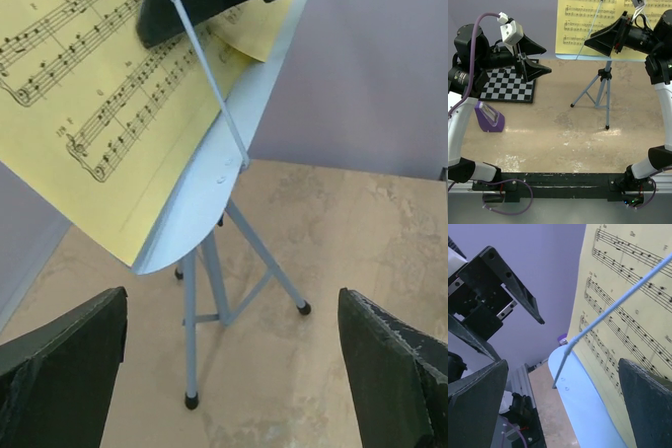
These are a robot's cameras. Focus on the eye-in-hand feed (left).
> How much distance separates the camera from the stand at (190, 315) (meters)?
around 0.52 metres
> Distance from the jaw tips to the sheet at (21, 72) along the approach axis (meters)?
around 0.08 metres
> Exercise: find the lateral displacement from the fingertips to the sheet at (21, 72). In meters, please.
left: 0.09 metres
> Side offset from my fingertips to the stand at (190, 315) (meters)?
left: 0.07 metres
